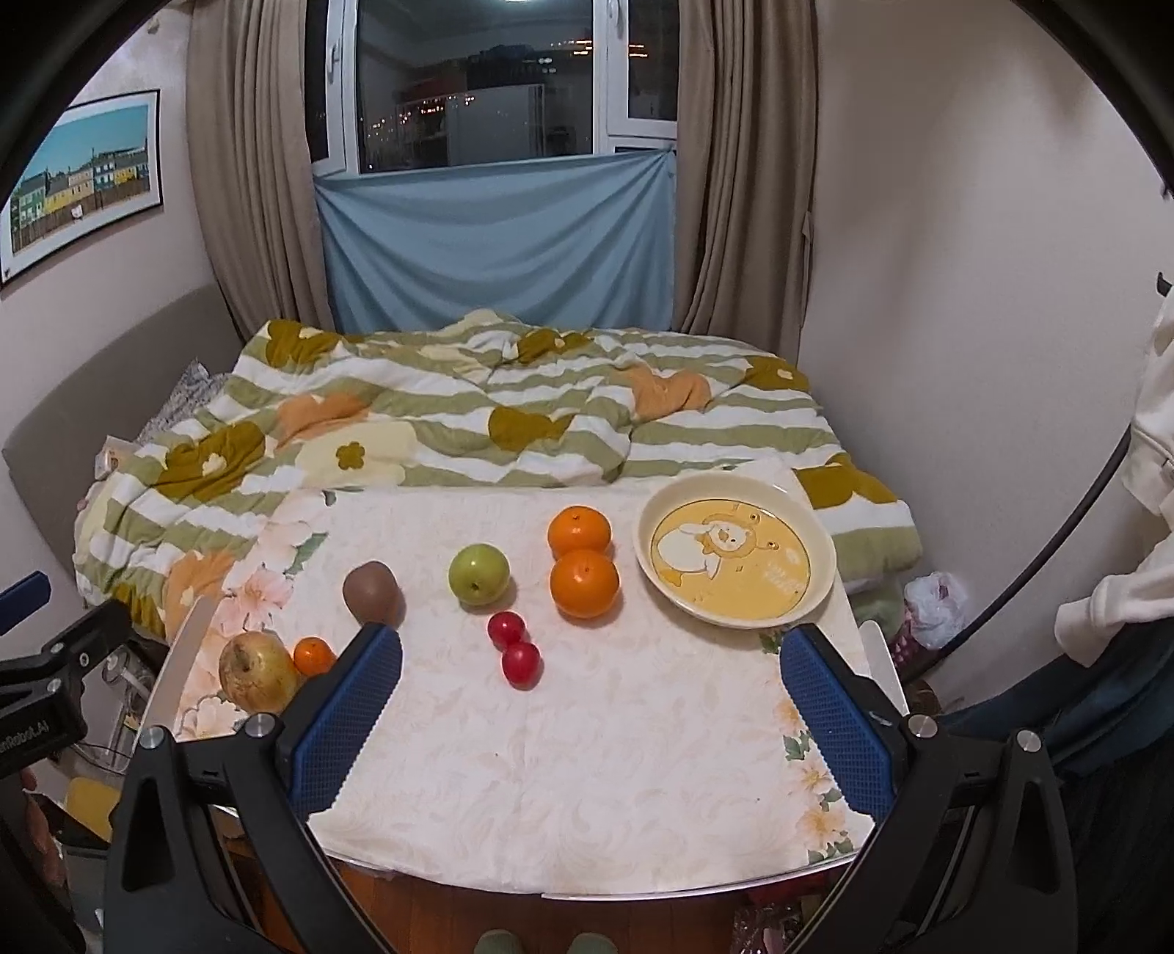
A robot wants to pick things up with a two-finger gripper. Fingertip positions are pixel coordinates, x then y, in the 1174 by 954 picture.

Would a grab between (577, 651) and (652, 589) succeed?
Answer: No

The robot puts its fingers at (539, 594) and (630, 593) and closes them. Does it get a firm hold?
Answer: Yes

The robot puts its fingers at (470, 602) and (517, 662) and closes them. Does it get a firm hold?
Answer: No

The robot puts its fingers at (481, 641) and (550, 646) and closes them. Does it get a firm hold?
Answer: Yes

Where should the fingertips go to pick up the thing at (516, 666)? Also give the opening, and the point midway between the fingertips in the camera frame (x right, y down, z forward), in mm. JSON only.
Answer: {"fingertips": [[486, 663], [544, 641]], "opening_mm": 52, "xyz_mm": [-58, 122, 350]}

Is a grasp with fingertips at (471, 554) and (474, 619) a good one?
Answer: Yes

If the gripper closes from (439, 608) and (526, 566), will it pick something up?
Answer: Yes

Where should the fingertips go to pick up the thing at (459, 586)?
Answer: [[445, 583], [519, 577]]

